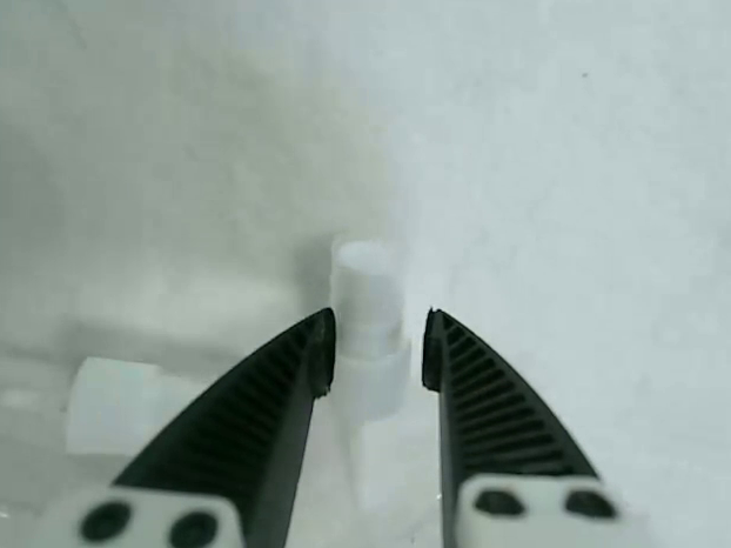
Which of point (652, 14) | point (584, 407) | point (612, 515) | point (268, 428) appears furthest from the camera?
point (584, 407)

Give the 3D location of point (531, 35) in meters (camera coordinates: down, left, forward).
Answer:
(-0.054, -0.038, 0.121)

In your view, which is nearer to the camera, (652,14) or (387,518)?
(652,14)

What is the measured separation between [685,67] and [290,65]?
3.68 inches

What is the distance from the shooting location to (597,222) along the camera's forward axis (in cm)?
13.5

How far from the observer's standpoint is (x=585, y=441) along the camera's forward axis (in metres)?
0.157

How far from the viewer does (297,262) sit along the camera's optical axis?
13.5 cm

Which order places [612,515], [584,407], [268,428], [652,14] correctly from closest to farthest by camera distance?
[612,515]
[268,428]
[652,14]
[584,407]

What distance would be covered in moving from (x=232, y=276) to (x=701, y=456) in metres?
0.151

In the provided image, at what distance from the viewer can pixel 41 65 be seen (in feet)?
0.386

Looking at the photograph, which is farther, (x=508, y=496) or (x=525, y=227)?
(x=525, y=227)

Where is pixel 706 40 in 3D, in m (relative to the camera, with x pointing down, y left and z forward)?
(-0.056, -0.081, 0.124)

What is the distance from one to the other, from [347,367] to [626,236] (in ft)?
0.267

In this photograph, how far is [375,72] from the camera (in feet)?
0.397

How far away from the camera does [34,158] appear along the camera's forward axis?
0.124m

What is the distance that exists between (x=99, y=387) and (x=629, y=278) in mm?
144

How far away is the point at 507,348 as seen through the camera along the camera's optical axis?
14.6cm

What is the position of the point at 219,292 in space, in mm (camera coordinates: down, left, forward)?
(5, 37, 136)

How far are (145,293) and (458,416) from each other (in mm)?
84

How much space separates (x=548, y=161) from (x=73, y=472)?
0.154 m

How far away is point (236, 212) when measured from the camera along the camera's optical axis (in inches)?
5.11

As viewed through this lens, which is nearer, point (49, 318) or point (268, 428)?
point (268, 428)

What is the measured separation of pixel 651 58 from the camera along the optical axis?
123 mm
